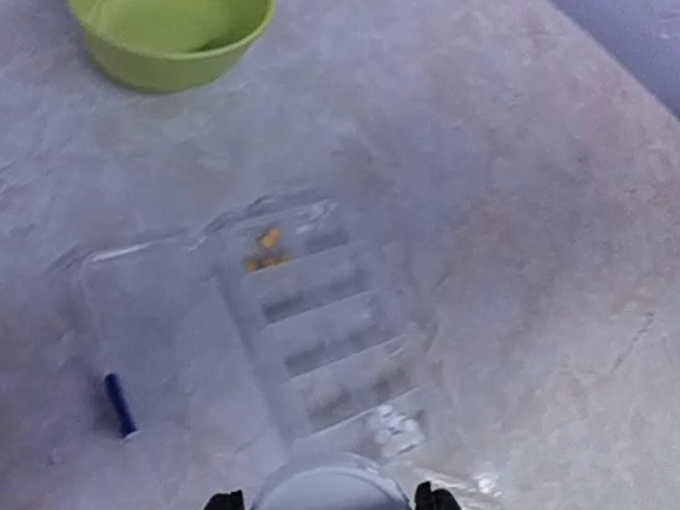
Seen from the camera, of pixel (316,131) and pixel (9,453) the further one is pixel (316,131).
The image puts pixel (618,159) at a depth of 424 millimetres.
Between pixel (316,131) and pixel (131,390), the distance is 177 millimetres.
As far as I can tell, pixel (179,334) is 251 millimetres from the camera.
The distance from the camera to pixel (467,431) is 278 millimetres.
